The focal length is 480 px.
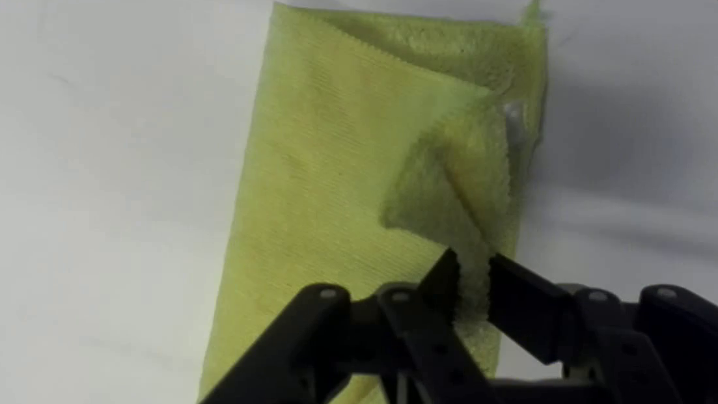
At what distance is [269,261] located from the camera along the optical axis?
0.221 meters

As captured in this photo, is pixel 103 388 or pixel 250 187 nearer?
pixel 250 187

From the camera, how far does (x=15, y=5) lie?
23.2 centimetres

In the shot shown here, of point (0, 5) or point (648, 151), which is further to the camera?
point (0, 5)

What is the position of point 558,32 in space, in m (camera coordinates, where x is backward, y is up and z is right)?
(-0.193, 0.070, 0.082)

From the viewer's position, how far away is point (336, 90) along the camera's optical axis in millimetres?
204

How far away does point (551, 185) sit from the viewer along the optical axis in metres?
0.203

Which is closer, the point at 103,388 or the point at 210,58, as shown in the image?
the point at 210,58

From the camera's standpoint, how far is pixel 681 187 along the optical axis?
194mm

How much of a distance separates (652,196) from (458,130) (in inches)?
3.77

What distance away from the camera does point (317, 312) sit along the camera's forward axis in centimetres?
11.5

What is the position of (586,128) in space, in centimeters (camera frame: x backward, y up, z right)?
(-19.7, 3.1, 9.6)

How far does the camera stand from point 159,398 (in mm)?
253

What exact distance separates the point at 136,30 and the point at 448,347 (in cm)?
20.5

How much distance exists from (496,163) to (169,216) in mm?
157

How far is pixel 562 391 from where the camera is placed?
0.091 m

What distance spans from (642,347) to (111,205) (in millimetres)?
232
